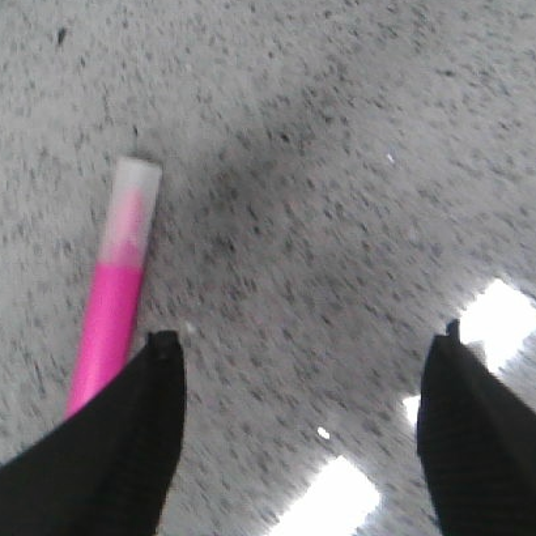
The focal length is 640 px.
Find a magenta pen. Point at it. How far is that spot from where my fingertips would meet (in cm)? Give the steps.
Where the fingertips would meet: pixel (303, 379), depth ~ 11.6 cm
Magenta pen: pixel (115, 298), depth ~ 21.4 cm
Ahead = object depth - fingertip depth = 21.4 - 11.6 = 9.8 cm
Right of the fingertips ~ -6.2 cm
Down from the fingertips ~ 0.1 cm
Distance = sqrt(ahead**2 + right**2 + down**2) = sqrt(9.8**2 + (-6.2)**2 + 0.1**2) = 11.6 cm
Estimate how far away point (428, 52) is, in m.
0.226
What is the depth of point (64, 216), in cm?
23.1
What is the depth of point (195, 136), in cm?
23.0
